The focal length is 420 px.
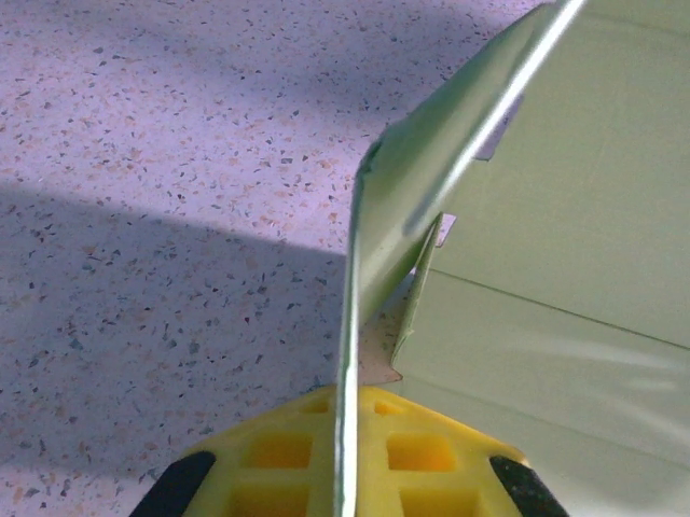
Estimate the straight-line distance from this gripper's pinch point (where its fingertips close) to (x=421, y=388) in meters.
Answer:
0.05

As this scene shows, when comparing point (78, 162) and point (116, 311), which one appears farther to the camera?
point (78, 162)

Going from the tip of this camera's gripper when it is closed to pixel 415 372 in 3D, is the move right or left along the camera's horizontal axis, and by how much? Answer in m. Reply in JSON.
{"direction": "right", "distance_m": 0.022}

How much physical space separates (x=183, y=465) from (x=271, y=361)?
0.247 feet

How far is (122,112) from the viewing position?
0.18 meters

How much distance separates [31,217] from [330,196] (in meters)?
0.11

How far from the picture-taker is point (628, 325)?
0.15m

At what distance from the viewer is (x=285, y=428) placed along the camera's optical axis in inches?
2.79

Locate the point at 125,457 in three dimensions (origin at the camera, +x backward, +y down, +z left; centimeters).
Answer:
(-11.8, 5.7, 6.2)

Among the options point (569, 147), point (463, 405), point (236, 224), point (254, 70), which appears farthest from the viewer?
point (254, 70)

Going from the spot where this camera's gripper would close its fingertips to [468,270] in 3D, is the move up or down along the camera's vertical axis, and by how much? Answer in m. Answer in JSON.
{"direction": "up", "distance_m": 0.030}

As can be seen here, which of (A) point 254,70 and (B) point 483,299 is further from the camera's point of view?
(A) point 254,70

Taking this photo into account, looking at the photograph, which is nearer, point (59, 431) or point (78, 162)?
point (59, 431)

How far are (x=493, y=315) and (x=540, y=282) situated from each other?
20 millimetres

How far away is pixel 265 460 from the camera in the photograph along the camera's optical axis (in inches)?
2.77

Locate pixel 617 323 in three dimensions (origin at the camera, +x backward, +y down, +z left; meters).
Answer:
(-0.151, 0.024, -0.099)

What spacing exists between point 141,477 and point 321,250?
90 millimetres

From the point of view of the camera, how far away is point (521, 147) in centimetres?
11.3

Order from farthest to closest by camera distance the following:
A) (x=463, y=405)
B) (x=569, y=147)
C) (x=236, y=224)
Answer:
(x=236, y=224) > (x=463, y=405) > (x=569, y=147)

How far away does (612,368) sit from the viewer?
14.3 cm

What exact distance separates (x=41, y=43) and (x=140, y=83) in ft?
0.17

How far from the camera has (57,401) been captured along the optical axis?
0.12 meters

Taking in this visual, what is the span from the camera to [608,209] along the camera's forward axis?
12.0 cm

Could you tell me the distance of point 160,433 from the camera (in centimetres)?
12.2

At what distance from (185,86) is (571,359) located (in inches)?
7.56

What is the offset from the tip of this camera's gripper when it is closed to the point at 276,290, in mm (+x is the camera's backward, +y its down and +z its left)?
(-54, -23, 25)

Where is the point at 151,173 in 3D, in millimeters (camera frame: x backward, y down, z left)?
(-163, -33, 76)
